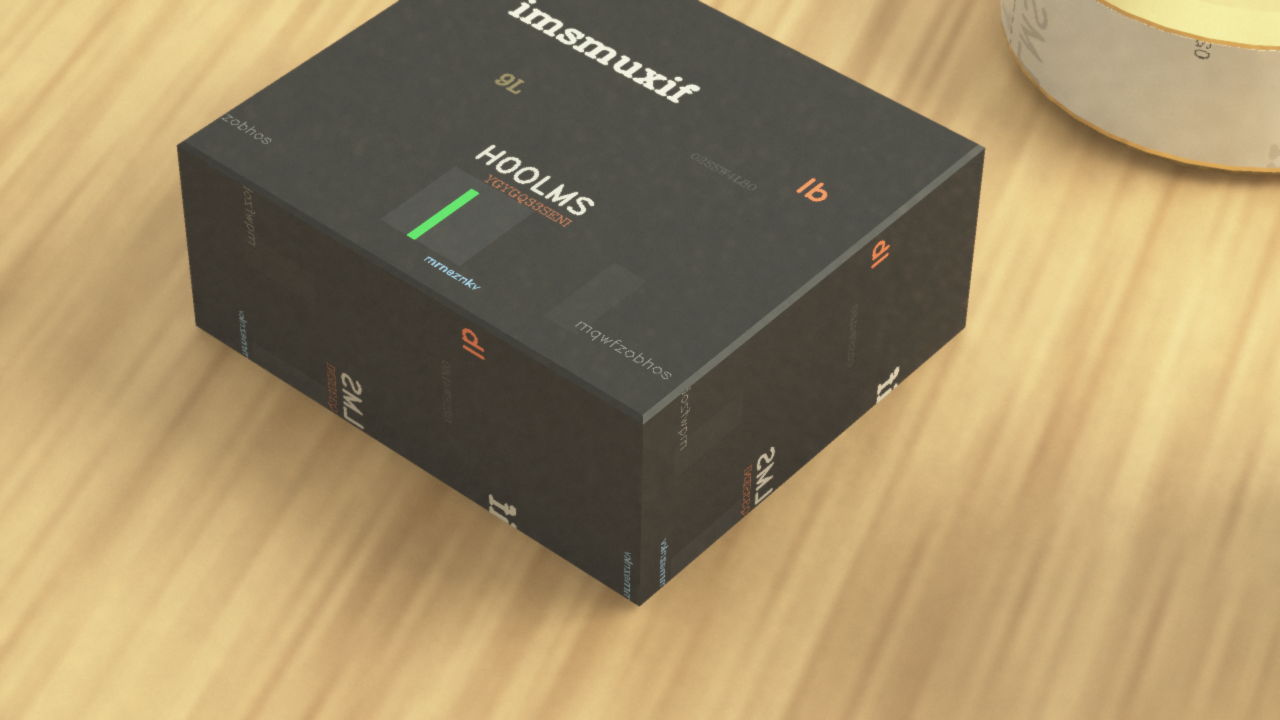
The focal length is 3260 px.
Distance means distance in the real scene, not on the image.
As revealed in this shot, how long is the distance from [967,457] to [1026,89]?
9.6cm

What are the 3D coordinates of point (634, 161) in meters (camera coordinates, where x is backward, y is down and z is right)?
(-0.504, -0.031, -0.001)

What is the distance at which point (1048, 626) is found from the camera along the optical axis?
1.599ft

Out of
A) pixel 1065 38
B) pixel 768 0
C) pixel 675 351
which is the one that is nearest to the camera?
pixel 675 351

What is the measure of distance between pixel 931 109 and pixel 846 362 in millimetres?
88

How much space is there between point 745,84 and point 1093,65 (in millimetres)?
74

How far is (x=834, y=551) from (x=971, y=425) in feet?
0.119

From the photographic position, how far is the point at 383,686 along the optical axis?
0.477 m

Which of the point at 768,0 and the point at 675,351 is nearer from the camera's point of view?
the point at 675,351

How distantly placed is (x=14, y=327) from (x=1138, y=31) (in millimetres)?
194

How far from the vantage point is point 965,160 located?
50.6cm

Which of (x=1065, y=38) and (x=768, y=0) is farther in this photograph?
(x=768, y=0)

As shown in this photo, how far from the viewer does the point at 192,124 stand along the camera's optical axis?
57.2 cm

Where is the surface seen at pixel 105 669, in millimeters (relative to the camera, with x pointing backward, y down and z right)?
(-478, 45, -79)

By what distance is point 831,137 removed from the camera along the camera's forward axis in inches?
20.04

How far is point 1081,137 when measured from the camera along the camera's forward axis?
1.880ft

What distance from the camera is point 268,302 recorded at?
1.683 feet

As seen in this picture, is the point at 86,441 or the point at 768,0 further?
the point at 768,0

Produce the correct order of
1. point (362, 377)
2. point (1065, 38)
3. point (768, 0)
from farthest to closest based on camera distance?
point (768, 0) → point (1065, 38) → point (362, 377)

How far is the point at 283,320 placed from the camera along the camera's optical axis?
51.3 cm

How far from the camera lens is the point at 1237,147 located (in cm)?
55.7

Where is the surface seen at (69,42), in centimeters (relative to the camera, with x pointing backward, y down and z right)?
(-58.9, -5.7, -10.3)

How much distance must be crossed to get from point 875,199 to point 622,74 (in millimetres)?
49
